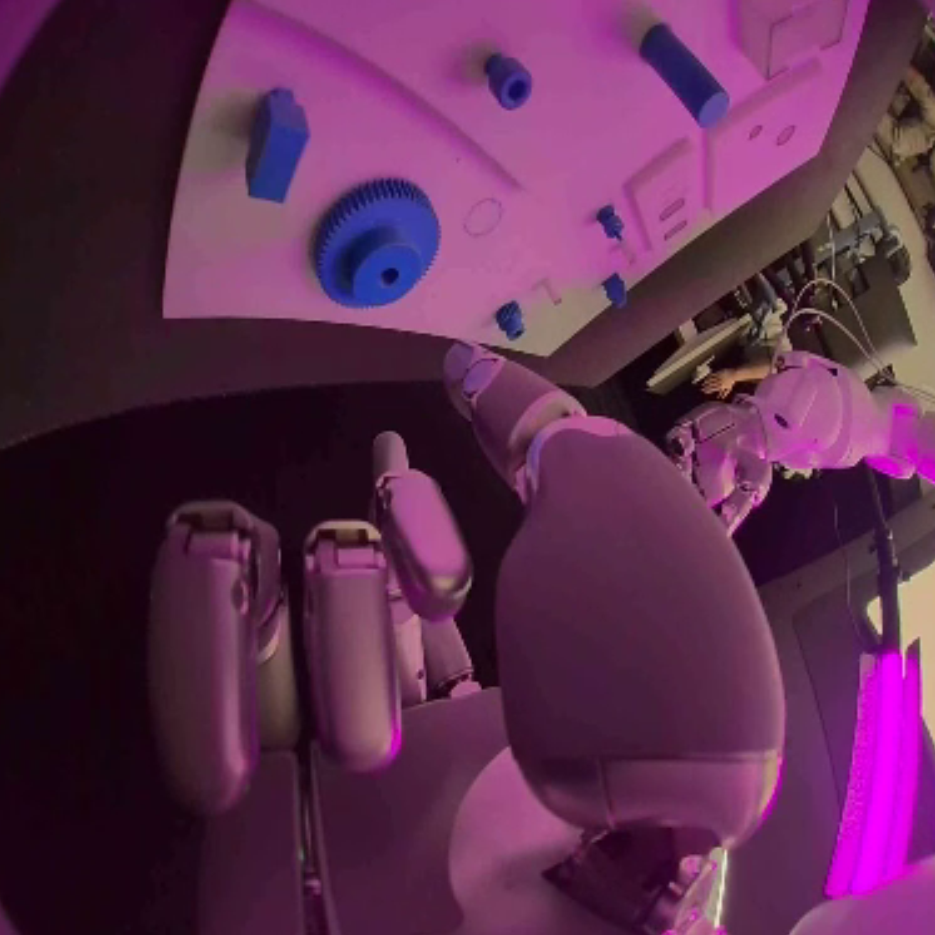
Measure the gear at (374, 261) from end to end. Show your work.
Physical size ≈ 4.9 cm
Endpoints: (374, 181), (374, 307)
Apparent size = 307 - 181 = 126 px
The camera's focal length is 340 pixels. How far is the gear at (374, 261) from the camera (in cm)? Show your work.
Depth = focal length · physical size / apparent size = 340 · 4.9 / 126 = 13.2 cm
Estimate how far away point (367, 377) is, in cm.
26.6
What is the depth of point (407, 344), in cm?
25.9
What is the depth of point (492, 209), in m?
0.161
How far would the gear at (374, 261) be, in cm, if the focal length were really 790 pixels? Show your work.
Depth = focal length · physical size / apparent size = 790 · 4.9 / 126 = 30.7 cm
